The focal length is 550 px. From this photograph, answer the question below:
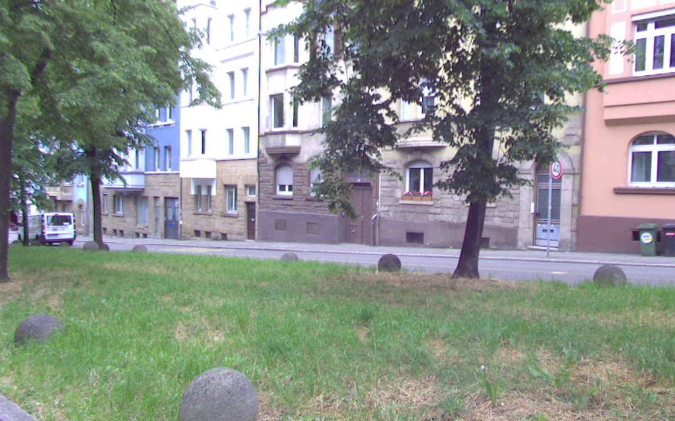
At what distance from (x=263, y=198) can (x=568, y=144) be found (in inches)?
958

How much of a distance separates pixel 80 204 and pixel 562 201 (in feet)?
142

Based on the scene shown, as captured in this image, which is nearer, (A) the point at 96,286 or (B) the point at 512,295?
(B) the point at 512,295

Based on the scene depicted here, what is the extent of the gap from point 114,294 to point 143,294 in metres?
0.58

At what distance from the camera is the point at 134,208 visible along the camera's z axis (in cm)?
4205

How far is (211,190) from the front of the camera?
112 feet

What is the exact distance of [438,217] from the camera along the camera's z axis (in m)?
21.6

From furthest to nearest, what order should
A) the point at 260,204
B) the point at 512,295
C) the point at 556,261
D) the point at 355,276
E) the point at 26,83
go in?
the point at 260,204 → the point at 556,261 → the point at 355,276 → the point at 26,83 → the point at 512,295

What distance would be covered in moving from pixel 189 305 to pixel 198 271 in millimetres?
4497

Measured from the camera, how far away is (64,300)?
924cm

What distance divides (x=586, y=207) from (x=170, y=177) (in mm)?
27911

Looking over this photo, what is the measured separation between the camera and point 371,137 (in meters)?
8.10

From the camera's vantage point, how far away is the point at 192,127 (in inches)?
1322

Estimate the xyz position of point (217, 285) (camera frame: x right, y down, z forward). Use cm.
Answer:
(-196, 120, 929)

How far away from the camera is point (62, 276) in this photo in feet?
40.5

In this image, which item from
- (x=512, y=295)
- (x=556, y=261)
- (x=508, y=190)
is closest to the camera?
(x=512, y=295)

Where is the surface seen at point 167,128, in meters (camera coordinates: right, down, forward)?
(-11.29, -5.34, 38.09)

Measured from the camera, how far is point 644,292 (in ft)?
21.8

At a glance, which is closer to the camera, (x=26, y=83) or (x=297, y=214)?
(x=26, y=83)

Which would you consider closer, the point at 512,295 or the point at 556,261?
the point at 512,295

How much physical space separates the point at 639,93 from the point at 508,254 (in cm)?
624

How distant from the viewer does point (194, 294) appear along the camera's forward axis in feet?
28.1

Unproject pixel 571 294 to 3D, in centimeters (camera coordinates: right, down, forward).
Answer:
(316, 111, 724)
